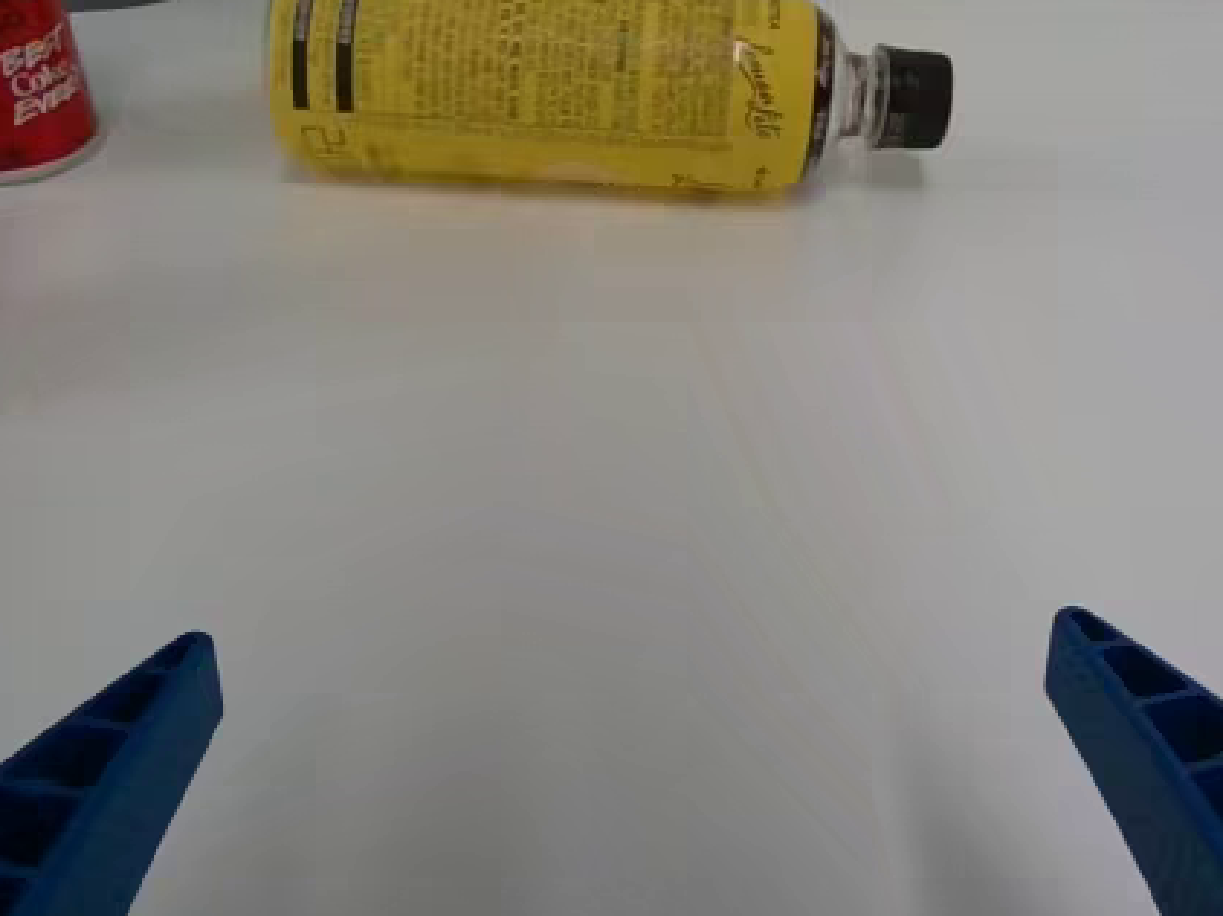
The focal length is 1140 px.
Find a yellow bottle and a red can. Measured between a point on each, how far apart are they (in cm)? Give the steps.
Yellow bottle: pixel (598, 79), depth ≈ 32.9 cm
Red can: pixel (7, 24), depth ≈ 33.1 cm
Offset in the image plane ≈ 17.4 cm
Depth offset = 33.1 − 32.9 = 0.2 cm
Distance = √(offset in the image plane² + depth offset²) = √(17.4² + 0.2²) = 17.4 cm
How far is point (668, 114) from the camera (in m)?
0.332
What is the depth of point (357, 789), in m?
0.197
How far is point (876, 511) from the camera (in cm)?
25.6
